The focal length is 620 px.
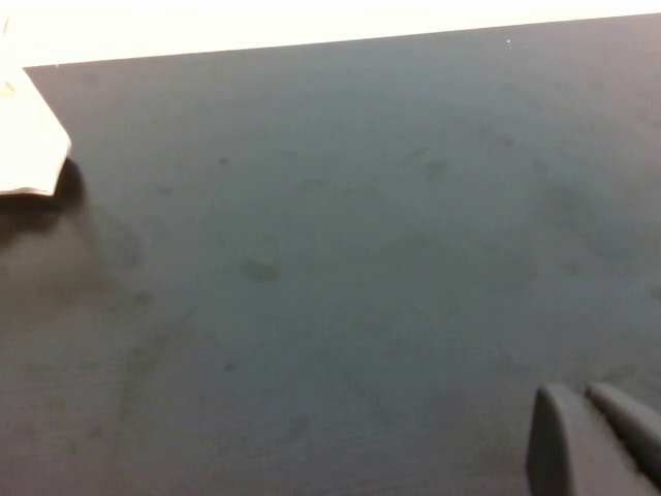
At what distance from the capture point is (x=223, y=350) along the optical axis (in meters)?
0.28

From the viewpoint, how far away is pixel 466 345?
0.28 meters

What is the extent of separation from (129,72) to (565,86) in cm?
31.3

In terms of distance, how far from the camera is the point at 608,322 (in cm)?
29.2

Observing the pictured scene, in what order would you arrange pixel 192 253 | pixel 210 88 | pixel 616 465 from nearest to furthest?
pixel 616 465 → pixel 192 253 → pixel 210 88

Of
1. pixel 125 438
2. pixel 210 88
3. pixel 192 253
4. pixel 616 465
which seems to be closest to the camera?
pixel 616 465

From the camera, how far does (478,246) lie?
0.33m

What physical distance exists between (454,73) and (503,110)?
0.06 meters

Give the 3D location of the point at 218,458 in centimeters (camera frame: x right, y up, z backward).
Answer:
(-4.2, -7.6, -24.2)

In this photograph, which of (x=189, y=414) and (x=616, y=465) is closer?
(x=616, y=465)

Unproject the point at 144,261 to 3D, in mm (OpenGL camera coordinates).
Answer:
(-93, 0, -318)

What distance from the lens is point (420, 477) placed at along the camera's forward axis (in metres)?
0.24

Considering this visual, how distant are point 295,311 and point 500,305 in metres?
0.10

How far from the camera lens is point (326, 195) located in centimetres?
35.8

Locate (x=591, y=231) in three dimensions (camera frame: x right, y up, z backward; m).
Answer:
(0.140, 0.016, -0.337)

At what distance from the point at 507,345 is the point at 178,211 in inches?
7.37

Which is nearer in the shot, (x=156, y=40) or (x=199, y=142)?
(x=199, y=142)

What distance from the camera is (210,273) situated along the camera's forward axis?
0.31 meters

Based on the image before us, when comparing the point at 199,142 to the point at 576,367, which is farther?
the point at 199,142

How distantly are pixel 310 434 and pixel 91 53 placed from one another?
14.64 inches

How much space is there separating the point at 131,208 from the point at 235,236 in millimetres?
64

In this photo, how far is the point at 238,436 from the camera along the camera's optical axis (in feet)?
0.82

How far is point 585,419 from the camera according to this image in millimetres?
104
